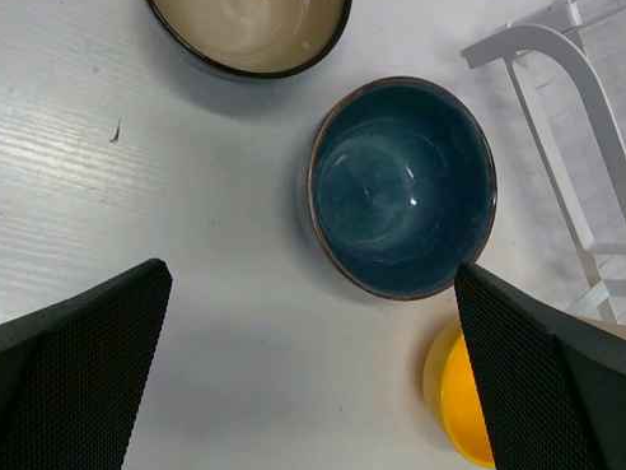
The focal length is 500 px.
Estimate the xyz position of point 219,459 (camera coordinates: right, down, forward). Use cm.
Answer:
(-6.0, 14.5, 33.0)

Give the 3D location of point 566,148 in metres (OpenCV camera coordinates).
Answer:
(0.238, -0.081, 0.454)

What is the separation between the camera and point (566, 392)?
3.14 inches

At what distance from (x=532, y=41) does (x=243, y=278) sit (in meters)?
0.23

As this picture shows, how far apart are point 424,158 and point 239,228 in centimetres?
14.4

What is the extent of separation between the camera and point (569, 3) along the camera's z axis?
30.3 centimetres

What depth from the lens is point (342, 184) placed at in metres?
0.35

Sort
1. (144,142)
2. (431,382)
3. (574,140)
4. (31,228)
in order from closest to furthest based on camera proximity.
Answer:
1. (31,228)
2. (144,142)
3. (431,382)
4. (574,140)

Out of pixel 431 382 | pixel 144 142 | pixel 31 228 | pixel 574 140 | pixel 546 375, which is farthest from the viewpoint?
pixel 574 140

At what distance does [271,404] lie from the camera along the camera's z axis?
0.34 m

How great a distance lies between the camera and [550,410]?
0.09 metres

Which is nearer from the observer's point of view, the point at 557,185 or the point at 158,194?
the point at 158,194

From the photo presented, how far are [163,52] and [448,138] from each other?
0.20 meters

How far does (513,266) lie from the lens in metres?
0.43

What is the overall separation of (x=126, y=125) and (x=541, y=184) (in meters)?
0.35

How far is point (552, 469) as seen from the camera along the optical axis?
0.09m

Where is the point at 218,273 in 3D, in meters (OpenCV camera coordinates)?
(-0.061, 0.025, 0.328)

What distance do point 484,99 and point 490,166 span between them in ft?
0.36

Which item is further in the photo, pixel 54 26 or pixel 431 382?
pixel 431 382

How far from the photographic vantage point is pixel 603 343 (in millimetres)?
85

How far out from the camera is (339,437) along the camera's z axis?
0.36 m

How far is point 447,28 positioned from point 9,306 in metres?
0.37

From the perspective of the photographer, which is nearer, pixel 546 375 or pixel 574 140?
pixel 546 375
